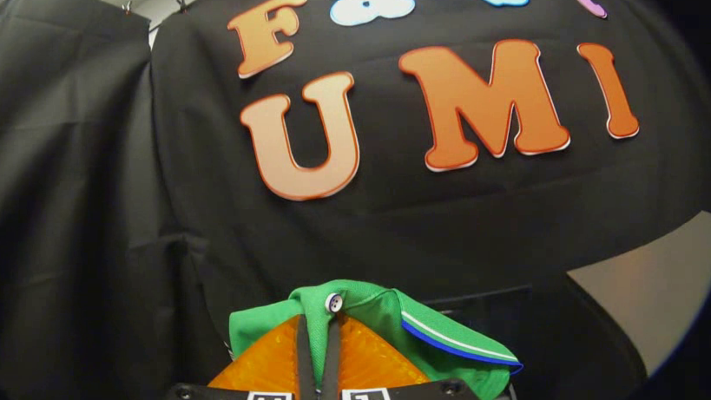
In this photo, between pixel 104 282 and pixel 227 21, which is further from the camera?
pixel 227 21

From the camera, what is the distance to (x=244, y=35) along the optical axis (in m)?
0.79

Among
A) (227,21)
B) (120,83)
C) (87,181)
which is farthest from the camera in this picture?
(227,21)

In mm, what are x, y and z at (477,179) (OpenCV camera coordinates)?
(297, -57, 646)

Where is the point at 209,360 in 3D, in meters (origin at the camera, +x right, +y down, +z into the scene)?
(-0.481, 0.647, 0.739)

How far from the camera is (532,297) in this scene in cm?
63.1

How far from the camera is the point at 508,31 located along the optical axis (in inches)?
21.94

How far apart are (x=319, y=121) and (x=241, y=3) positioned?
2.412ft

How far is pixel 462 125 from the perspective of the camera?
0.63 meters

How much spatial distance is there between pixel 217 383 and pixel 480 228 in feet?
2.26

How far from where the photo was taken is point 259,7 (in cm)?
77.4

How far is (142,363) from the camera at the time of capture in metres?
0.53

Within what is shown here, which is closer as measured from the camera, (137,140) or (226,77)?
(137,140)

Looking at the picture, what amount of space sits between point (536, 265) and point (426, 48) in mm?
702

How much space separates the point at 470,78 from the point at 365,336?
0.70 metres

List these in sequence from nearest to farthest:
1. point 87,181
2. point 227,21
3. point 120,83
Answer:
point 87,181
point 120,83
point 227,21

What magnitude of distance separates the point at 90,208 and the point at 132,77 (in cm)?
60.6

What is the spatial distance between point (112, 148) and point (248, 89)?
1.641 ft

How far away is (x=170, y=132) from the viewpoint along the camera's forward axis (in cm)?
80.9

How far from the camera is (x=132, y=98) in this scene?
727mm

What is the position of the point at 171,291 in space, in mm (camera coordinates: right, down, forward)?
(-538, 321, 676)

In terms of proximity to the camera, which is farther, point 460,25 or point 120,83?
point 120,83

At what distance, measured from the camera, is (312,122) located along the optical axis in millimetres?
744
